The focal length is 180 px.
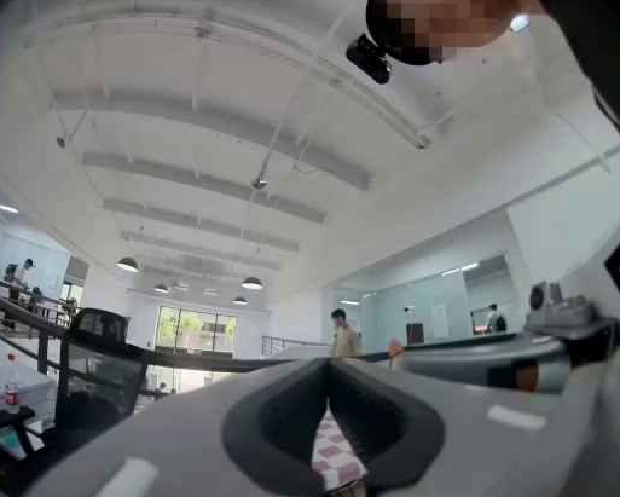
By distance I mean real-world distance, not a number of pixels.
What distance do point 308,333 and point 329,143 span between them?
3.964 metres

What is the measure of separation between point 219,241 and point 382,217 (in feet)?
14.207

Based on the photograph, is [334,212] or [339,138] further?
[334,212]

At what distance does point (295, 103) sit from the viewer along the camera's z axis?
6.456 feet

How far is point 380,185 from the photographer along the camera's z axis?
2818 mm

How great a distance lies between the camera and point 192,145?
8.195ft

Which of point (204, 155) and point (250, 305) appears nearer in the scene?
point (204, 155)

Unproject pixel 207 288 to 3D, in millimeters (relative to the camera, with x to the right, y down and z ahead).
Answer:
(-3687, 1359, 5979)

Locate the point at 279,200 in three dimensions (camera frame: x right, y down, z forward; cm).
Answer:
(-63.0, -101.2, 376.3)

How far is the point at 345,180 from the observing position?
9.258 feet

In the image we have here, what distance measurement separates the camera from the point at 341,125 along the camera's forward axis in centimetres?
217.6

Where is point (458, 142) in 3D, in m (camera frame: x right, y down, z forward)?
(1.799, -1.380, 1.709)

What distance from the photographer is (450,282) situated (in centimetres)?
301.9

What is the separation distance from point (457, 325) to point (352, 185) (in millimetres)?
3246

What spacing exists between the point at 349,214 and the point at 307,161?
1379 millimetres

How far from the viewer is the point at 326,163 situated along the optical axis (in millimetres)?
2696

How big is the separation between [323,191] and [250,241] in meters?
2.433

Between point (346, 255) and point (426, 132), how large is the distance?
2325 millimetres

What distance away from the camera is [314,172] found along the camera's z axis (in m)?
2.827

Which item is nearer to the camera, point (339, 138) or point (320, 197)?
point (339, 138)

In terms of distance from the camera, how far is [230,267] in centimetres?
616.1

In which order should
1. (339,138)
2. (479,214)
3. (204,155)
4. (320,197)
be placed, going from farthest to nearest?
1. (320,197)
2. (204,155)
3. (339,138)
4. (479,214)

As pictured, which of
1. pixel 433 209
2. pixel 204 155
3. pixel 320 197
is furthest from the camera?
pixel 320 197
